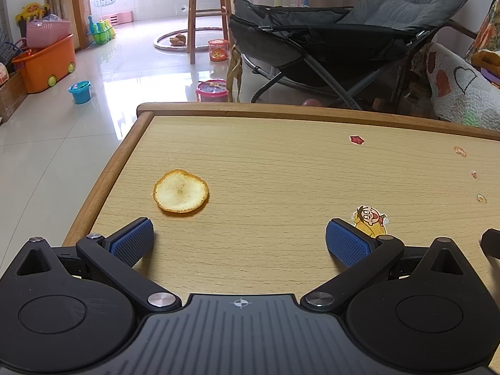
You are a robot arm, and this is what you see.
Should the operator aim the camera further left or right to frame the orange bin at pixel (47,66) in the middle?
left

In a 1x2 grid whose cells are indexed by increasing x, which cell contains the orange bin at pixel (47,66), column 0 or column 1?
column 0

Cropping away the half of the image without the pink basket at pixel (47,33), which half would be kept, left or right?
left

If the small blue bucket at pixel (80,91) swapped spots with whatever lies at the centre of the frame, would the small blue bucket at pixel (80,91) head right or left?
right

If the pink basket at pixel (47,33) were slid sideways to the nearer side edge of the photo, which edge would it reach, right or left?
left

